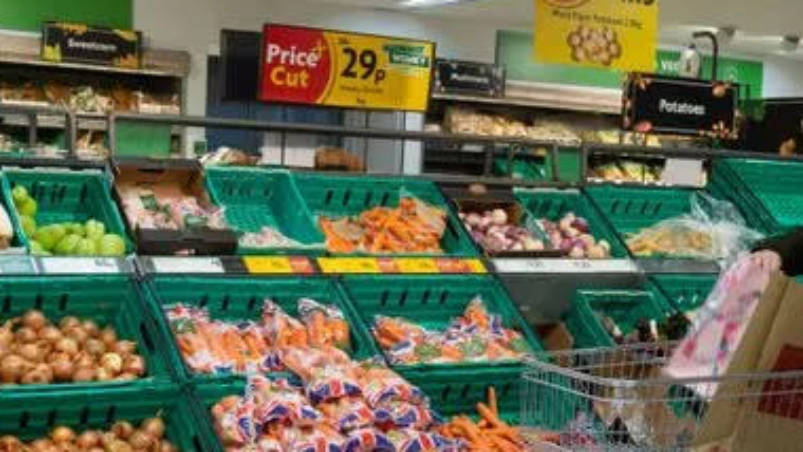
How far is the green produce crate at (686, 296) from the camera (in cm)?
481.6
